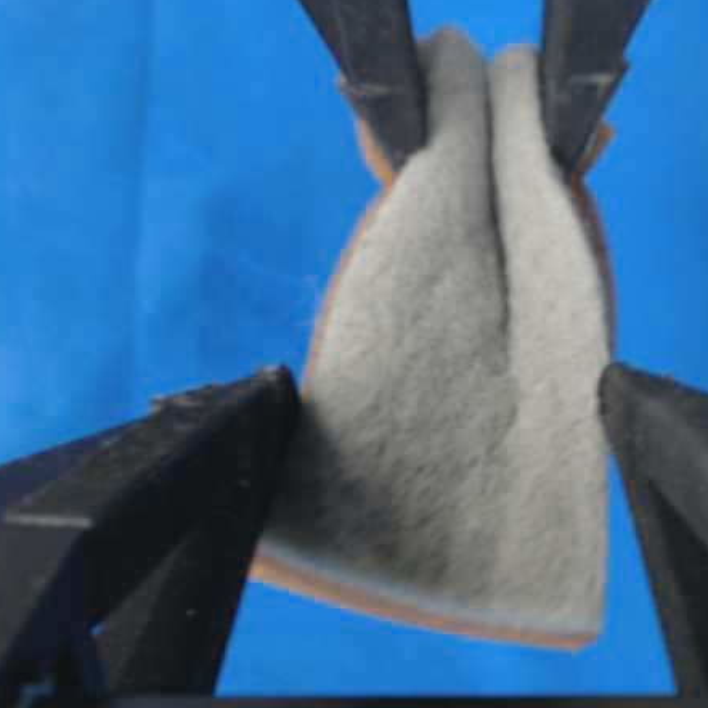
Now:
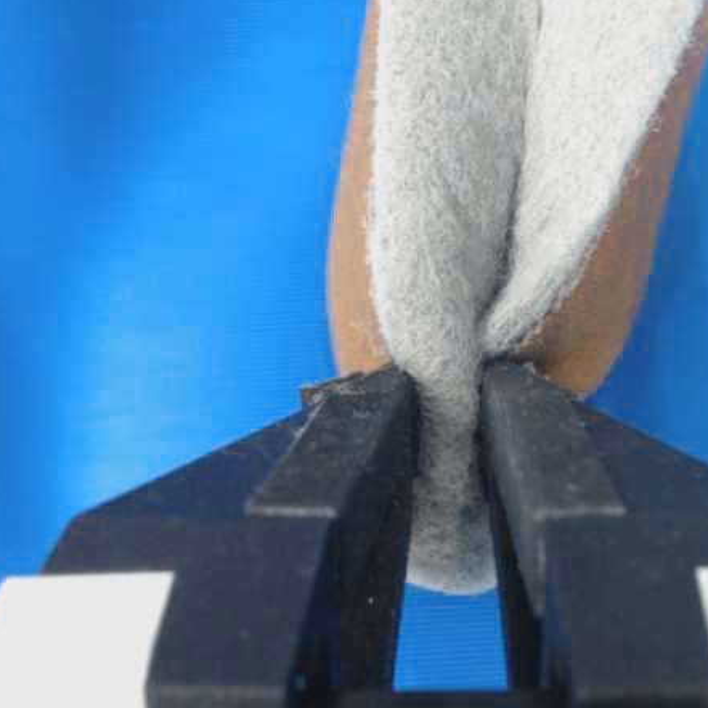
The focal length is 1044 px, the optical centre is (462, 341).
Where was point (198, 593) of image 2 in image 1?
on the gripper
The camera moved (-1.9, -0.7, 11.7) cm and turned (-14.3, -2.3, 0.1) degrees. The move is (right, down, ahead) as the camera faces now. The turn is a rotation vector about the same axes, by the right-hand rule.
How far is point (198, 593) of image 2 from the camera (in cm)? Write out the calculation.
Same point in image 1: it moves with the camera, so can't triangulate
Estimated depth ≈ 7.4 cm
